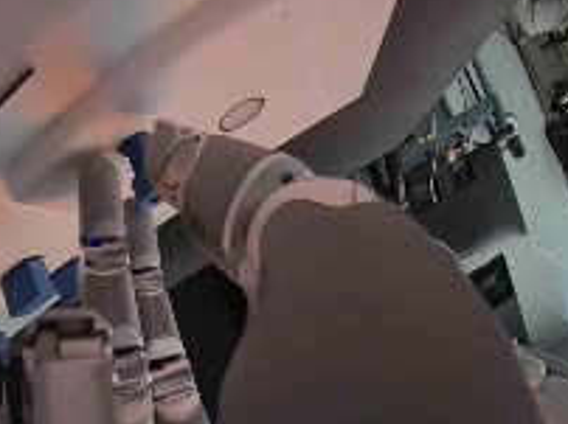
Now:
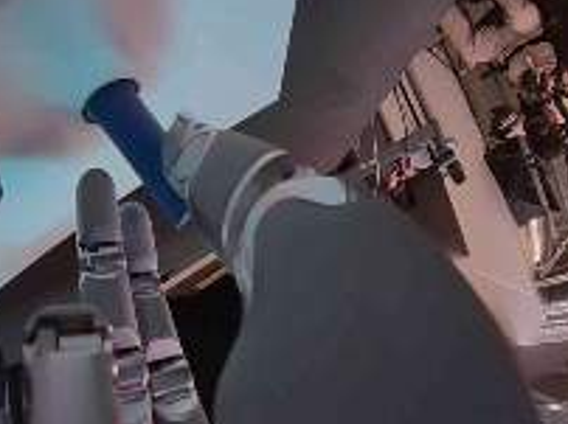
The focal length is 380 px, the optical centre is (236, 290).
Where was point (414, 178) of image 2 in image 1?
[473, 152]
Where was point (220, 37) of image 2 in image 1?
[328, 58]
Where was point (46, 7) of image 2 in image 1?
[217, 50]
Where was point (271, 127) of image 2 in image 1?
[351, 118]
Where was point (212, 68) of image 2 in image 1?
[317, 80]
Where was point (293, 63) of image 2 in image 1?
[376, 65]
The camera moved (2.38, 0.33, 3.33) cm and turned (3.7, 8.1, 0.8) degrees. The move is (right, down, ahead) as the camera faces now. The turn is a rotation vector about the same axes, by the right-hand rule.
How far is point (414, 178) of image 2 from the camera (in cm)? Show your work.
Same point in image 1: (473, 152)
Lens distortion: too large to triangulate
Estimated depth: about 138.2 cm
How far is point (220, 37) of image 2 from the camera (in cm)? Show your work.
Same point in image 1: (328, 58)
Lens distortion: too large to triangulate
Estimated depth: about 13.4 cm
